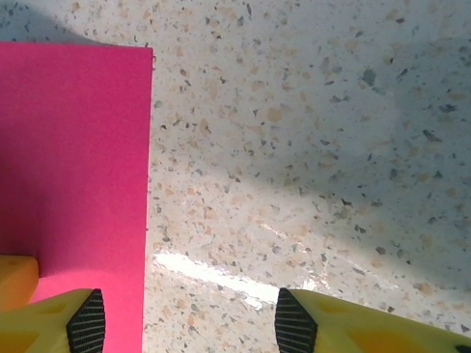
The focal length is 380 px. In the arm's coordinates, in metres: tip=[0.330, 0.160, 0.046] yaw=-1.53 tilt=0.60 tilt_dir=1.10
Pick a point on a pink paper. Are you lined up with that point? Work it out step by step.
Pink paper: pixel (58, 113)
Going straight down, the gripper lands at: (249, 253)
Gap right in the image ≈ -0.079 m
Gap up in the image ≈ 0.046 m
Image right, in the arm's axes = (cos(yaw), sin(yaw)) = (cos(-1.53), sin(-1.53)) = (0.041, -0.999)
Image up, in the arm's axes = (-sin(yaw), cos(yaw)) = (0.999, 0.041)
Move = gap right · image right + gap up · image up = -0.079 · (0.041, -0.999) + 0.046 · (0.999, 0.041) = (0.043, 0.081) m
Goal = tip + move = (0.330, 0.160) + (0.043, 0.081) = (0.373, 0.241) m
Length of the move = √(0.043² + 0.081²) = 0.092 m
Lined up (within 0.02 m)? 0.092 ≥ 0.02, so no
